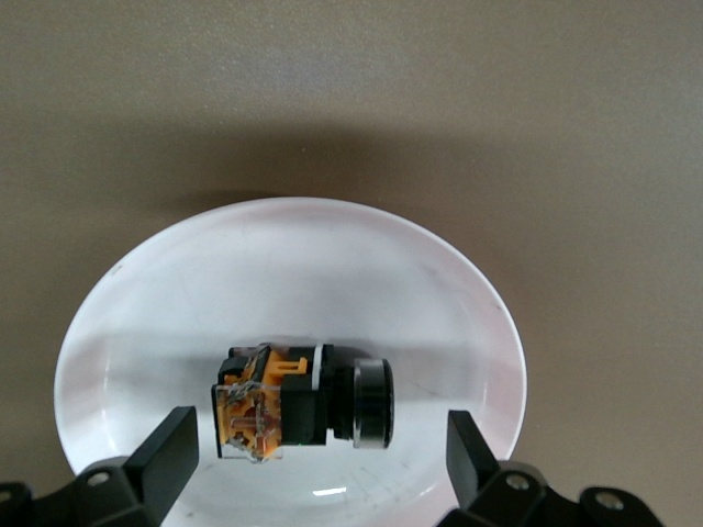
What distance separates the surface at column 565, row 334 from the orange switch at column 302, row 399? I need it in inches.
4.7 in
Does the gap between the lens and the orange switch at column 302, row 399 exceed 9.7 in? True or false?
false
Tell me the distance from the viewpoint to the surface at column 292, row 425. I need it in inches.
6.1 in
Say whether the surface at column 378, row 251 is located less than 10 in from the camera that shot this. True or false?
true
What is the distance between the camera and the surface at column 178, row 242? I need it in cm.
14.6 cm
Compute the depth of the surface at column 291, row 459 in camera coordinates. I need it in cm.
19.7 cm
